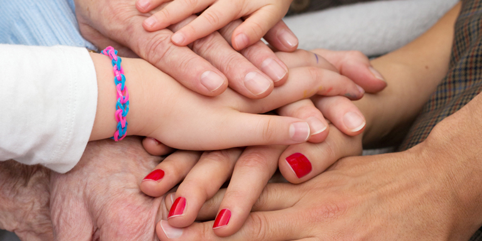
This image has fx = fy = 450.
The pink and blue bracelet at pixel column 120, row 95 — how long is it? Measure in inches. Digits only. 2.0
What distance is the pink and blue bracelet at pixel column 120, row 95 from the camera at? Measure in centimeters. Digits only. 25.4
